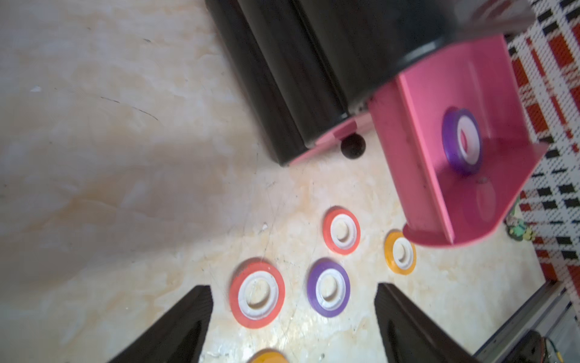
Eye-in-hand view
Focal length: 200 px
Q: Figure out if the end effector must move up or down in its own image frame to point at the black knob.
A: up
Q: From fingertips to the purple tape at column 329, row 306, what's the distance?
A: 16.1 centimeters
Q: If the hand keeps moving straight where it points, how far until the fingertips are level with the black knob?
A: 17.6 centimeters
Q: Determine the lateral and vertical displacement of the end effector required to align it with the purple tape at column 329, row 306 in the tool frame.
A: right 4.2 centimeters, down 13.3 centimeters
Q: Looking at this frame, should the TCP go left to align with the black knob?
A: no
